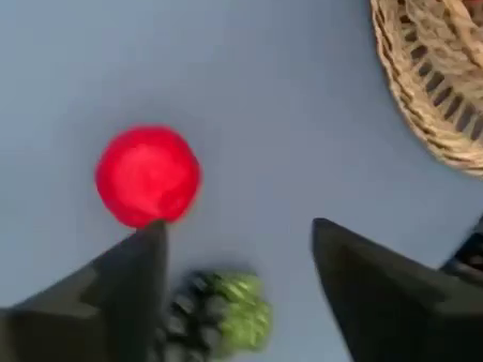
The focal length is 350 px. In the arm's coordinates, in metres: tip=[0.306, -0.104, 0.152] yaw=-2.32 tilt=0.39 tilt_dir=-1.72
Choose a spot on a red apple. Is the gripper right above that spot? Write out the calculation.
Red apple: pixel (148, 177)
Spot straight below the gripper: (171, 184)
Offset right in the picture ≈ -0.013 m
Offset up in the picture ≈ 0.005 m
Picture right, in the arm's axes = (cos(yaw), sin(yaw)) = (cos(-2.32), sin(-2.32)) = (-0.681, -0.732)
Picture up, in the arm's axes = (-sin(yaw), cos(yaw)) = (0.732, -0.681)
Move = offset right * picture right + offset up * picture up = -0.013 * (-0.681, -0.732) + 0.005 * (0.732, -0.681) = (0.013, 0.006) m
New position = tip + move = (0.306, -0.104) + (0.013, 0.006) = (0.319, -0.098) m
Distance to move = sqrt(0.013^2 + 0.006^2) = 0.014 m
Lined up (within 0.02 m)? 0.014 < 0.02, so yes
